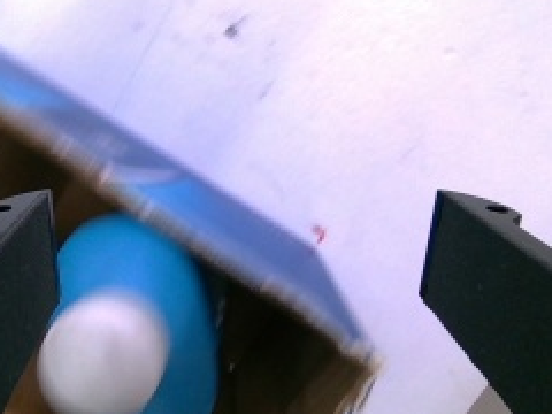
lens-to-spot at 251,297 distance (cm) = 31.8
the spot at 417,134 camera depth (cm) = 32.1
the spot at 189,51 observed depth (cm) = 30.4
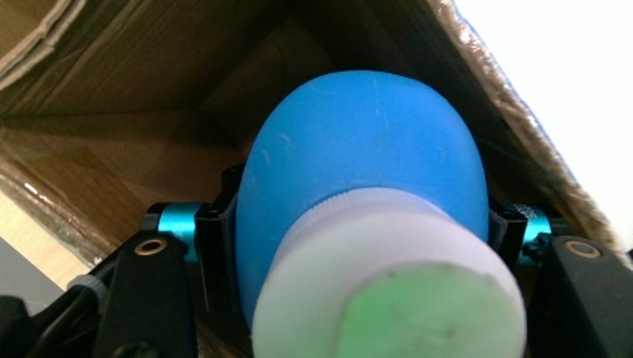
lens-to-spot at 197,142 distance (cm) = 17.7
the spot at 568,79 camera depth (cm) = 22.6
the spot at 593,102 observed depth (cm) = 22.9
